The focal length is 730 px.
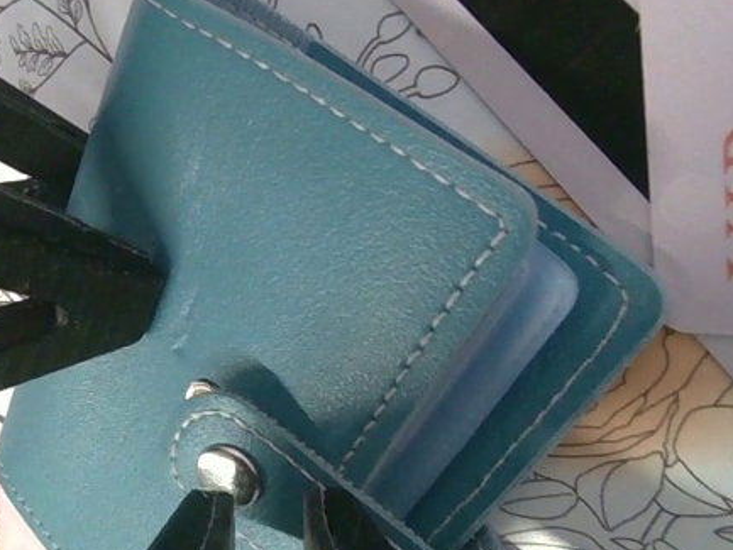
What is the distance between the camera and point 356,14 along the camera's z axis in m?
0.102

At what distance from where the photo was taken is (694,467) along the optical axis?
91 millimetres

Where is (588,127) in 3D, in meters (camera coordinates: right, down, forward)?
(0.025, -0.017, 0.089)

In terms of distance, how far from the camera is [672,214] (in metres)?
0.086

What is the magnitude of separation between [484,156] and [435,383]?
30mm

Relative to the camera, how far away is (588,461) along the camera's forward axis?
97 millimetres

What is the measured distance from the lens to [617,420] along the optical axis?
0.094 m

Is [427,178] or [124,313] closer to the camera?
[427,178]

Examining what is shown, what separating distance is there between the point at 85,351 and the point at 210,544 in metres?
0.043

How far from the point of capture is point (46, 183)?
0.120 m

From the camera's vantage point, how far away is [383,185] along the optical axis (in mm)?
85

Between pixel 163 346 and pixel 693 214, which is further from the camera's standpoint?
pixel 163 346

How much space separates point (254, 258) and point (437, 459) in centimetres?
3.5

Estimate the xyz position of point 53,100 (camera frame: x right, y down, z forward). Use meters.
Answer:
(-0.063, -0.035, 0.138)

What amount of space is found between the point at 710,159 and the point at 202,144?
2.37 inches

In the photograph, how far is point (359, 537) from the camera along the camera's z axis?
0.077 metres

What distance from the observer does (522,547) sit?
10.4cm

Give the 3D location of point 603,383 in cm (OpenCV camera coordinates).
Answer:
(2.7, 1.2, 8.8)

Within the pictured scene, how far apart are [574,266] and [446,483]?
1.24 inches

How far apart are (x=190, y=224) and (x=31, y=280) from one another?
0.90 inches
